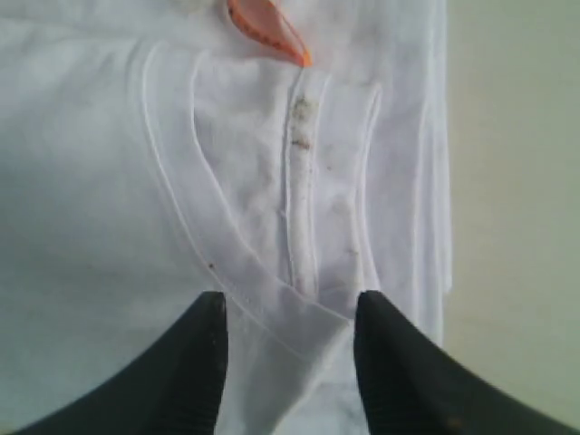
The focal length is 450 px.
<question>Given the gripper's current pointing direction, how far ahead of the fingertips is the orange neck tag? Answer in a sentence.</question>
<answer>Only counting the approach direction, the orange neck tag is forward of the fingertip plane by 10.2 cm.</answer>
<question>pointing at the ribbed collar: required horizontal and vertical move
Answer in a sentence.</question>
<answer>To face the ribbed collar head-on, the hand should translate 0.4 cm to the right and 1.8 cm up.</answer>
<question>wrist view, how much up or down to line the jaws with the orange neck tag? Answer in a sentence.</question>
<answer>In the tool frame, the orange neck tag's up/down displacement from the approach line is 7.6 cm up.</answer>
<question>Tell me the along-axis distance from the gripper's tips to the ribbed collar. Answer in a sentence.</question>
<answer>Counting only the direction the gripper points, the ribbed collar is ahead of the jaw tips by 7.0 cm.</answer>
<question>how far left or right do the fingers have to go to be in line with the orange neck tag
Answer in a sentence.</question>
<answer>For the fingers to line up with the orange neck tag, the hand should shift 1.0 cm to the left.</answer>
